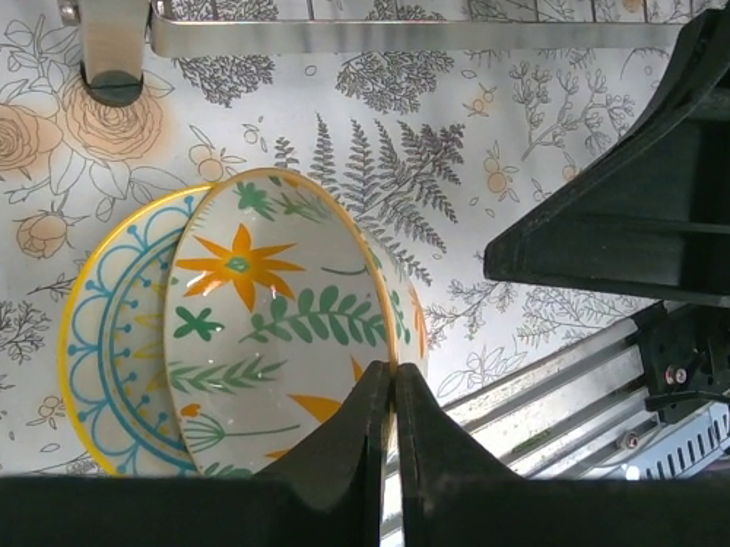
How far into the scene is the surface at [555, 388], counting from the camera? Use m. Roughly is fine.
0.33
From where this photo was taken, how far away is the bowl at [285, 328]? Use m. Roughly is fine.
0.19
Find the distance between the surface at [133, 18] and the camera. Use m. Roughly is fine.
0.19
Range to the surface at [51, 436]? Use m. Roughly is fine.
0.23
